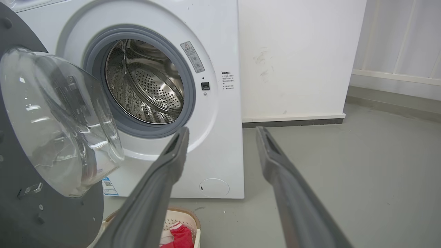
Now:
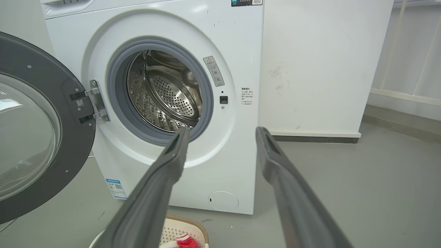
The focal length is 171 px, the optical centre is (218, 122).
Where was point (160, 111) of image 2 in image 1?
[145, 105]
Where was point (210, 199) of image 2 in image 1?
[201, 188]
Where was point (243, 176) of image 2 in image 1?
[231, 162]
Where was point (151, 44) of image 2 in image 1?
[126, 32]
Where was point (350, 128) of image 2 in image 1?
[334, 109]
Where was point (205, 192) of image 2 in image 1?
[195, 181]
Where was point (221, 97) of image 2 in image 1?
[202, 83]
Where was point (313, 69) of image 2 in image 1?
[296, 53]
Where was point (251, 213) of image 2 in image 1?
[242, 197]
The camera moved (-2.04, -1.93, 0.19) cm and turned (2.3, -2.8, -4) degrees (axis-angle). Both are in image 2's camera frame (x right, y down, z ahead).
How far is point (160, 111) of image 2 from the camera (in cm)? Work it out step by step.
Same point in image 1: (145, 105)
Lens distortion: small
Corrected for the turn = (145, 105) rotated by (-2.3, 2.8, 4) degrees = (156, 108)
Parallax in x = 156 - 160 = -4 px, too small to triangulate
Estimated depth ~ 88.4 cm
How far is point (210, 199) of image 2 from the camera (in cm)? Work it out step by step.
Same point in image 1: (201, 188)
Lens distortion: small
Corrected for the turn = (201, 188) rotated by (-2.3, 2.8, 4) degrees = (204, 195)
Parallax in x = 204 - 210 = -6 px, too small to triangulate
Estimated depth ~ 64.7 cm
